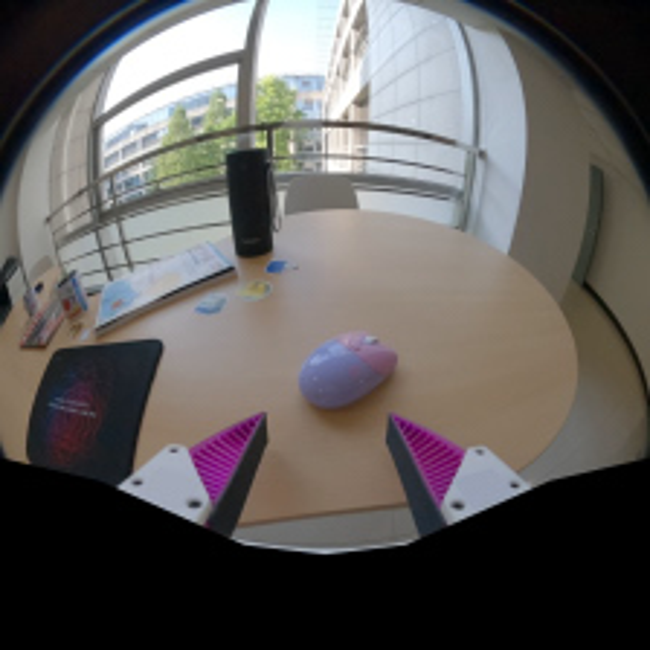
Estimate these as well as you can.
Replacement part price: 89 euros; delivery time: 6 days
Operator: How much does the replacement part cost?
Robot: 89 euros
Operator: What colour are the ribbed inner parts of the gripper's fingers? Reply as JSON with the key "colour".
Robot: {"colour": "magenta"}
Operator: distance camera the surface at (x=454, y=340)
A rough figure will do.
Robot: 29 centimeters
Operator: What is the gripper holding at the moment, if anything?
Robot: Nothing
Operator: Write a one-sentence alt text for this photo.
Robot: An open gripper reaches towards a computer mouse on a wooden table beside a large window.
